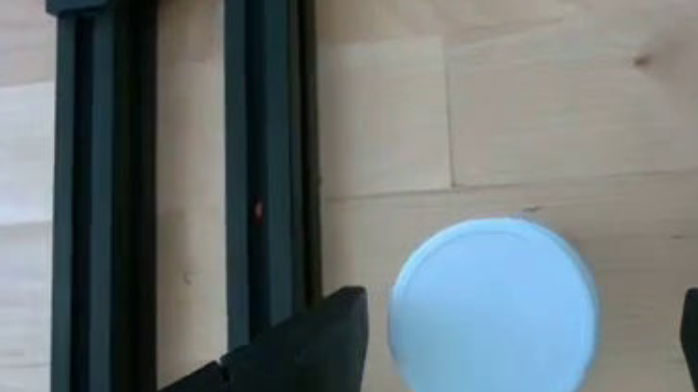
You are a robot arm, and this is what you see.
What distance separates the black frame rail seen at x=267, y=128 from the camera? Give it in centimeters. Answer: About 17.0 centimeters.
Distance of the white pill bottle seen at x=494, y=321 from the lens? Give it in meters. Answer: Depth: 0.096 meters.
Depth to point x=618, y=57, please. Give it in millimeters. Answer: I'd estimate 157 millimeters.
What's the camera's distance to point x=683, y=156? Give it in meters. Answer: 0.148 meters or so.
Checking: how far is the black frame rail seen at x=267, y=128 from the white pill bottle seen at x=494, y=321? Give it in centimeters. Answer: Around 9.5 centimeters.
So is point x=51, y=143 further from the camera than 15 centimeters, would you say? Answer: Yes.
